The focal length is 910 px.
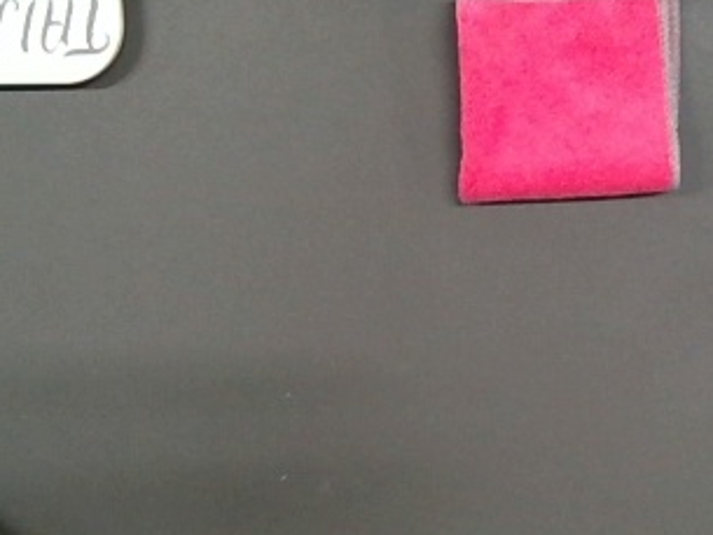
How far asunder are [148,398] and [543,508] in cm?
24.8

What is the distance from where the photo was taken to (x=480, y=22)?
0.485m

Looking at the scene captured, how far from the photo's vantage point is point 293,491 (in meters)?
0.560

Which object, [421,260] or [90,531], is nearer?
[421,260]

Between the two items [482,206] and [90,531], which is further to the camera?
[90,531]

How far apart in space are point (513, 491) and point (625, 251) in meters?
0.160

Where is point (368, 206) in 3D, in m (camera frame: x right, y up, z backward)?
(0.008, 0.035, -0.526)

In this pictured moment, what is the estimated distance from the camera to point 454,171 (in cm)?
51.4

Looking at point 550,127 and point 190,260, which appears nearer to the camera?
point 550,127

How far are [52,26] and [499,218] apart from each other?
0.275 m

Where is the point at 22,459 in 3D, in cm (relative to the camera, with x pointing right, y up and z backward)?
(-20.4, -11.9, -58.8)

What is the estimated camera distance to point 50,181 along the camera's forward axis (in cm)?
55.7

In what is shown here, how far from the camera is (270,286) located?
54.3 cm

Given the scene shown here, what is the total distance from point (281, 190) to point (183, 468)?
0.183 meters

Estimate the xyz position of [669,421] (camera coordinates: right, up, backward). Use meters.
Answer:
(0.185, -0.091, -0.513)

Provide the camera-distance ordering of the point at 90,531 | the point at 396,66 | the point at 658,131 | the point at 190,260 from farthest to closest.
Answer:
the point at 90,531
the point at 190,260
the point at 396,66
the point at 658,131

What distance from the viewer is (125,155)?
21.52 inches

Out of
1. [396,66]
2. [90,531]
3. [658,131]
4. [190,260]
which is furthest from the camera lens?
[90,531]

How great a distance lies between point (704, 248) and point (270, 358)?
26.3 cm

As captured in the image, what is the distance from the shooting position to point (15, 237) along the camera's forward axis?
1.857ft

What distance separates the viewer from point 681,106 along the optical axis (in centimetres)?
48.7

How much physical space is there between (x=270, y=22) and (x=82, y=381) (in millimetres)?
243

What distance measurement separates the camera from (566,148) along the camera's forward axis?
0.486 meters
